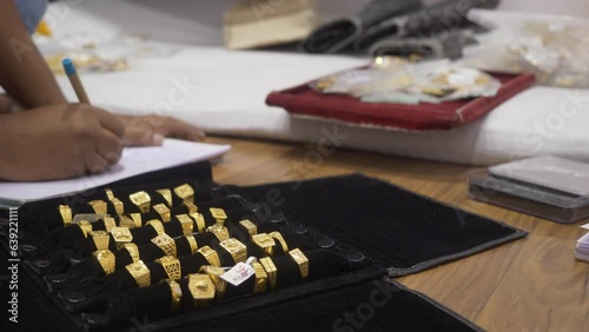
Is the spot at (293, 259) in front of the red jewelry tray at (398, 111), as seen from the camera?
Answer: yes
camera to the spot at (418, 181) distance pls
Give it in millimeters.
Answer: 1121 millimeters
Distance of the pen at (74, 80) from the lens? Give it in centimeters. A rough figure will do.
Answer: 110 centimeters
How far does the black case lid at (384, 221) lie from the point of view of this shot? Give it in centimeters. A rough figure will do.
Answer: 100 centimeters
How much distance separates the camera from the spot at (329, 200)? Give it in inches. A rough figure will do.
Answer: 42 inches
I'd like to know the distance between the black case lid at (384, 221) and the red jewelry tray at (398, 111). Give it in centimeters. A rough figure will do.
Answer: 17 centimeters
